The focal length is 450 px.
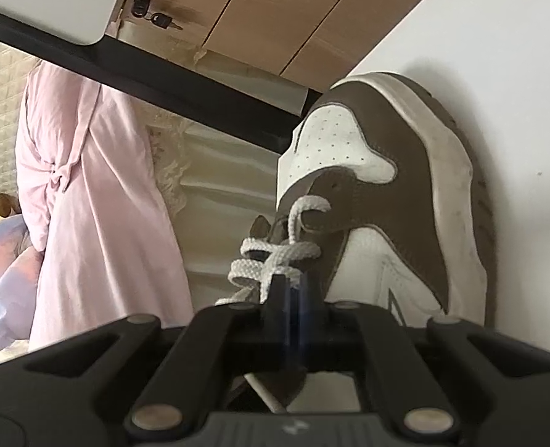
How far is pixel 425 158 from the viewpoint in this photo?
19.4 centimetres

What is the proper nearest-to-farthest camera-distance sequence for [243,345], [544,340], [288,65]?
[243,345]
[544,340]
[288,65]

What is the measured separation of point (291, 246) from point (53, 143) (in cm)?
68.2

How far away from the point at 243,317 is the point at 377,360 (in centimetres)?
3.3

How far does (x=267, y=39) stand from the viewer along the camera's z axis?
688 mm

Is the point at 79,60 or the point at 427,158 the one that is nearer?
the point at 427,158

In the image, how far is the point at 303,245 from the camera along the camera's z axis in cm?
16.0

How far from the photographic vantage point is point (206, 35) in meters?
0.67

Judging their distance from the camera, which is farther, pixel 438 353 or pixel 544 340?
pixel 544 340

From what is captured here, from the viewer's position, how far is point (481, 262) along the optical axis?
186mm

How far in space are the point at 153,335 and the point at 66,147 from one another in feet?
2.32

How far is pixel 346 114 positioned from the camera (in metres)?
0.21

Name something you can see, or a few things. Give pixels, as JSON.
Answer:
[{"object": "lace", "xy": [280, 254]}]

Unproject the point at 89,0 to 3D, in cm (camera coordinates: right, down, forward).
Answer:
(-13.8, -15.9, 28.9)

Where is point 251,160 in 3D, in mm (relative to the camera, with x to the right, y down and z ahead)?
(-41, -108, 791)

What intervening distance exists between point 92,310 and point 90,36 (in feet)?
1.19

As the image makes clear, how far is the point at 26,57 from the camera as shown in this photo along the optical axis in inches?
39.39

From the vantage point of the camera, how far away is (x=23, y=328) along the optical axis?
3.038ft
